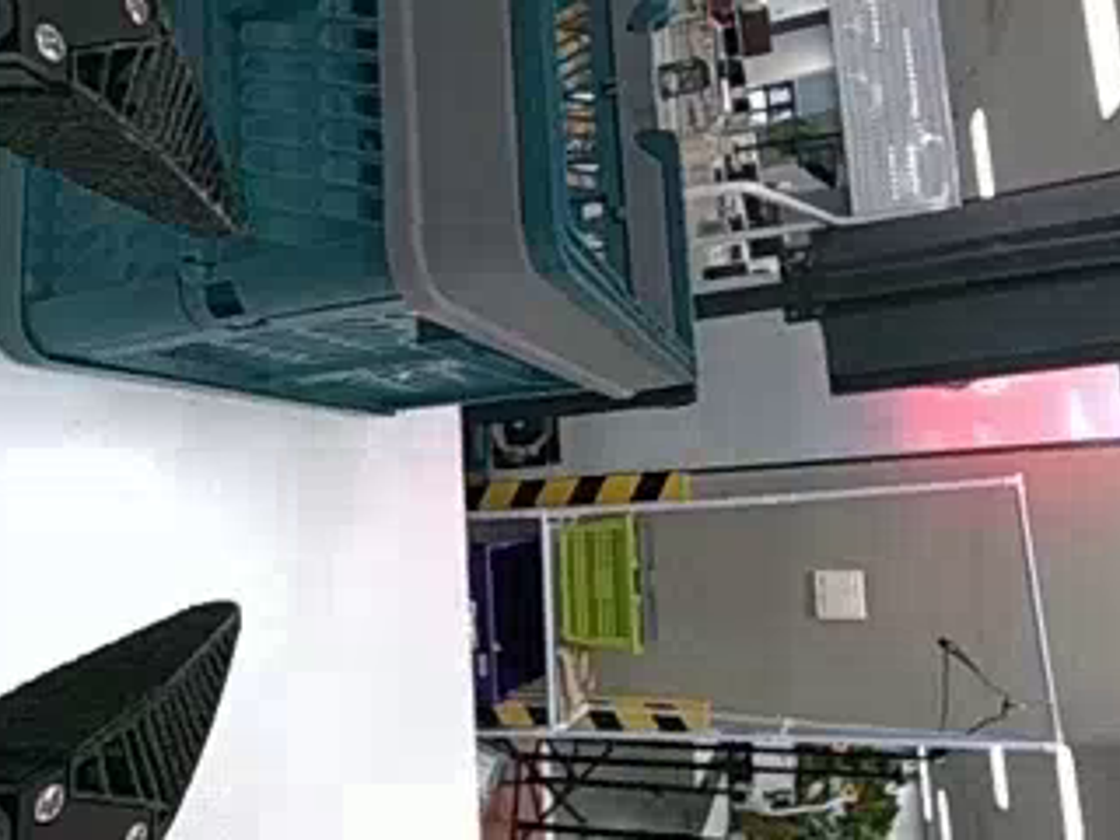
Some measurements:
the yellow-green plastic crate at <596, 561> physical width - 19.6 centimetres.
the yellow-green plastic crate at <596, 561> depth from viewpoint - 190.9 centimetres.
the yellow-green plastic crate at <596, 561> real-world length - 30.9 centimetres.
